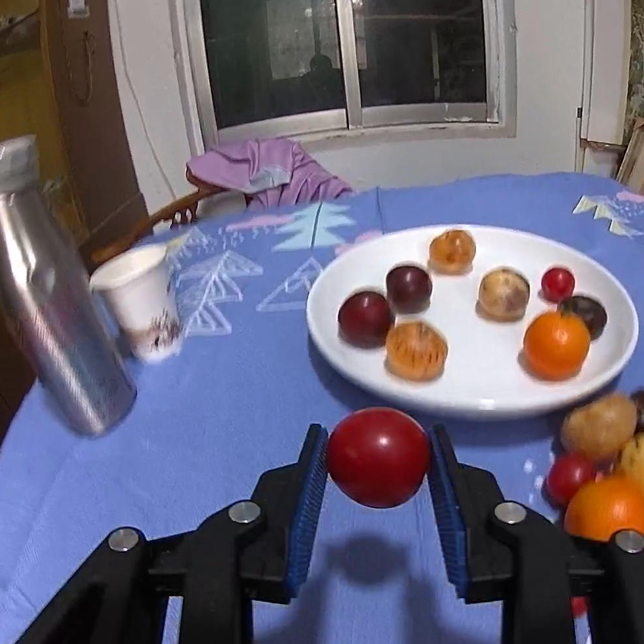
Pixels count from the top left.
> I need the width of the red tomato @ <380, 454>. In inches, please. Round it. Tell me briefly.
Probably around 1 inch.
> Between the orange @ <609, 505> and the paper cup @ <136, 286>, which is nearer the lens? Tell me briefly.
The orange, I think.
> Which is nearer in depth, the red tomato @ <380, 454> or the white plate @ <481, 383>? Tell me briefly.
The red tomato is in front.
